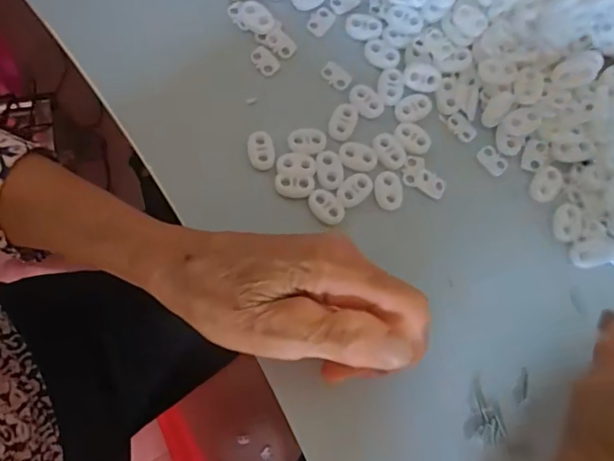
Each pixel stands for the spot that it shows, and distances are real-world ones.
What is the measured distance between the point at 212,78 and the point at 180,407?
956 mm

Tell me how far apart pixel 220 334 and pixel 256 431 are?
0.91m

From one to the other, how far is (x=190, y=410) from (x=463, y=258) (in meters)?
0.95

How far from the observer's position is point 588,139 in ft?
0.99

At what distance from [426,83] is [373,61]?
0.111ft

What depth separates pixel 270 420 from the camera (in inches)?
42.02

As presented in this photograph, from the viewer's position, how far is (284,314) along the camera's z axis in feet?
0.69

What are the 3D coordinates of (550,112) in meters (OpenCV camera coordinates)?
(0.138, -0.067, 0.303)

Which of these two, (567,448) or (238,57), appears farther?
(238,57)

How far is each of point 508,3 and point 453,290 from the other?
0.16 meters

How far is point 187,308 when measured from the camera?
22.2cm

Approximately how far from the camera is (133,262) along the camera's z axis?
0.24 m

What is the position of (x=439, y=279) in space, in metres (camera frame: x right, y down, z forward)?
(0.076, 0.028, 0.302)

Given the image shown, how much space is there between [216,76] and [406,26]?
0.382 ft

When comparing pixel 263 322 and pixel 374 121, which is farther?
pixel 374 121

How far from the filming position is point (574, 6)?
28.3cm

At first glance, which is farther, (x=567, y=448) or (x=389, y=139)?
(x=389, y=139)

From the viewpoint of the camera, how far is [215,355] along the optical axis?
526mm

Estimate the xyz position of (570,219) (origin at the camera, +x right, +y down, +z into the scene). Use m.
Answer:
(0.150, -0.006, 0.304)

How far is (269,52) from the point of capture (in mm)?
306

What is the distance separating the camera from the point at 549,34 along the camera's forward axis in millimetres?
293
